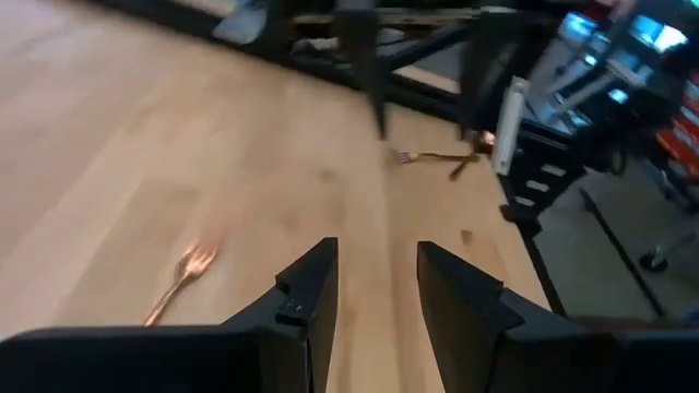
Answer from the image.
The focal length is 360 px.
Looking down the gripper's axis, how far ahead of the tips is the copper fork at (200,254)?
158 mm
Should the end effector go left or right so it's aligned with the copper fork at (200,254)?
Left
